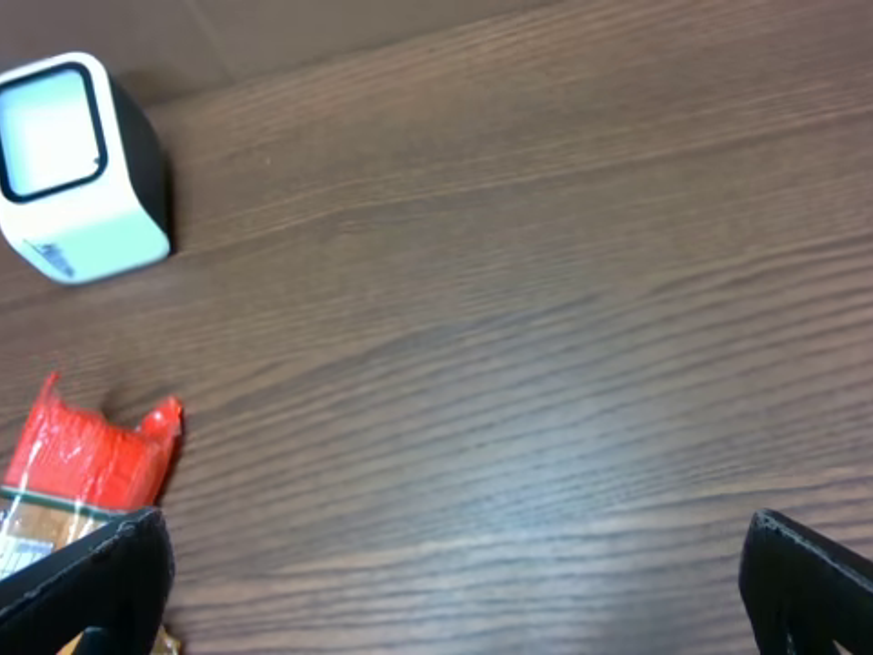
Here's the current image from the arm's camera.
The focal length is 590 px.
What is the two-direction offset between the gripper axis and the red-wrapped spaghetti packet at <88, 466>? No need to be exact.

left: 190 millimeters; down: 122 millimeters

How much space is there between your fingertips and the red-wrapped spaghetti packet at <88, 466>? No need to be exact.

284 millimeters

